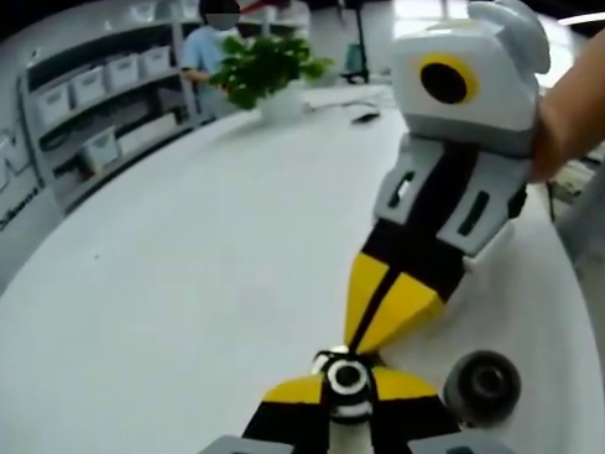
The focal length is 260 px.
Give the depth of the wheel at [348, 376] relative to the camera. Tell me briefly. About 11.5 cm.
Guess how far the point at [403, 178] is from the lens. Tell me briefly. 14.0 cm from the camera.
Estimate, in the real 3D scene, the distance from the point at [170, 345] to the wheel at [348, 376]. Tell me briefly. The distance is about 13.8 cm.
Guess how far the point at [377, 168] is from the lens. Tell me briefly. 35.1 cm or so.
what is distance of the point at [214, 358] to the camera
Tell me briefly. 15.6 cm.
Tell me how far into the scene the point at [170, 345] sits, measured from the camera. Tell me briefly. It's roughly 16.9 cm from the lens.
If I drew a straight line from the point at [240, 89] to the point at [403, 178], how long would it be? Tell me briefly. Approximately 69.7 cm.
Find the depth of the point at [231, 64]. Tell me briefly. 64.1 cm.
